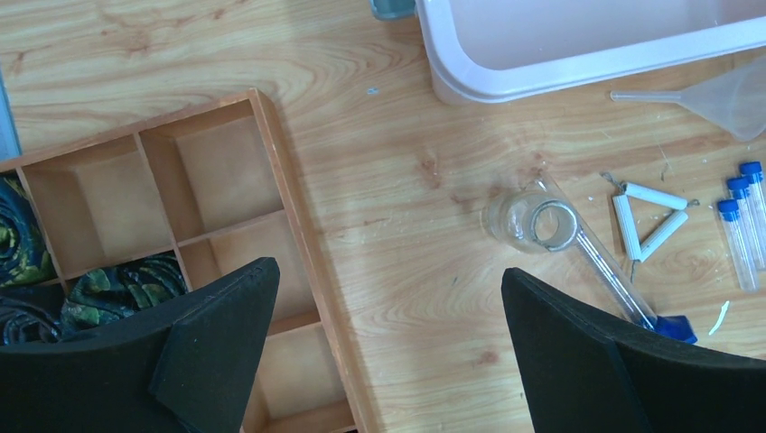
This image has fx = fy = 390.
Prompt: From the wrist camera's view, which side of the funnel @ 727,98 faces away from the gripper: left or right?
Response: right

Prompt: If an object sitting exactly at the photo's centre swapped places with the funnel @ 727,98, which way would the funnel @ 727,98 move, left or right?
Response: left

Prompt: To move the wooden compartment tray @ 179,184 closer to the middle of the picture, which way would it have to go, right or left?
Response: right

